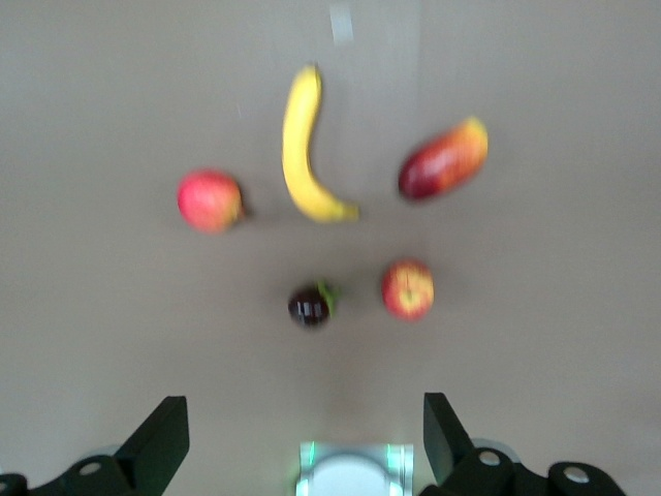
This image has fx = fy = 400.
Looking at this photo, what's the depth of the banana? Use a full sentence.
The camera is separated from the banana by 0.498 meters.

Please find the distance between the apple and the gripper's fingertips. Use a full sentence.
The gap between the jaw tips and the apple is about 0.361 meters.

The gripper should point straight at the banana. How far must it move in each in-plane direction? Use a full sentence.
Aiming the tool tip at the banana without moving forward requires 0.026 meters left and 0.153 meters up.

